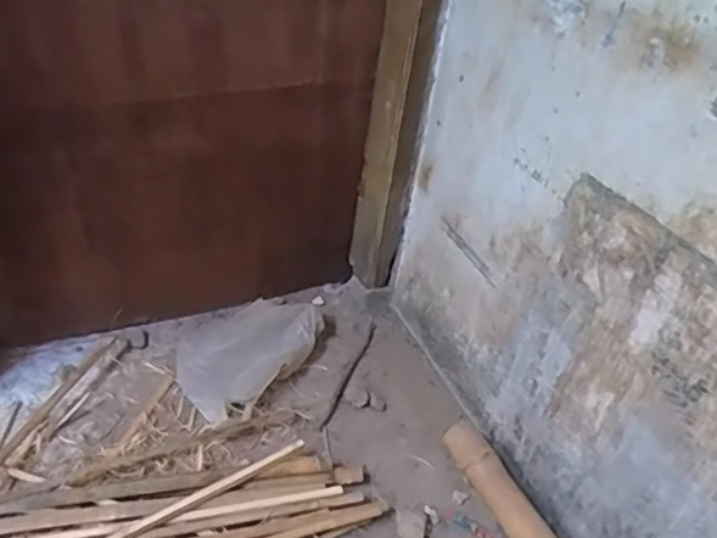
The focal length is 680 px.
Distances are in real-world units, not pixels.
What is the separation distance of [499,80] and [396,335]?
0.650m

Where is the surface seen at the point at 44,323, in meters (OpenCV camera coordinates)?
(-0.639, 0.110, 1.353)

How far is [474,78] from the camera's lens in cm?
113.2

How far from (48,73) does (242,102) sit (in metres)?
0.346

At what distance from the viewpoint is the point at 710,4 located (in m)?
0.739

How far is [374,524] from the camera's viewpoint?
1.137 meters

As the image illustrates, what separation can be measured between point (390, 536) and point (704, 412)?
0.535 metres

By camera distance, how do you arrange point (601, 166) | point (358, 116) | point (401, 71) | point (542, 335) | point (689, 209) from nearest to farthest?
point (689, 209) → point (601, 166) → point (542, 335) → point (401, 71) → point (358, 116)

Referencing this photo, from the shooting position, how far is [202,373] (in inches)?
49.93

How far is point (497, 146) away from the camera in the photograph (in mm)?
1113

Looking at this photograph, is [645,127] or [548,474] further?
[548,474]

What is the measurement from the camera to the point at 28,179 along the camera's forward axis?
1.148 meters

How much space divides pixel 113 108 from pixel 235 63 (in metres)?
0.229

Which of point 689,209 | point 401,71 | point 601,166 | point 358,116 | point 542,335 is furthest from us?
point 358,116

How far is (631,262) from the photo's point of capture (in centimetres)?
89.8

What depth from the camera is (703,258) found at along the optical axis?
0.802 metres

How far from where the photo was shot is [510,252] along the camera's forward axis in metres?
1.128

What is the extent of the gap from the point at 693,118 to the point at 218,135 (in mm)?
814

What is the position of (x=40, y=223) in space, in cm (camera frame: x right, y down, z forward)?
(-57.8, -8.3, 121.0)

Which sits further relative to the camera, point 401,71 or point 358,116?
point 358,116

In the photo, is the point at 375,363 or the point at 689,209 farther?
the point at 375,363

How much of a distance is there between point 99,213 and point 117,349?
0.973ft

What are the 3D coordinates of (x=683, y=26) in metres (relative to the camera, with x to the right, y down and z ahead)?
(0.366, -0.274, 0.775)
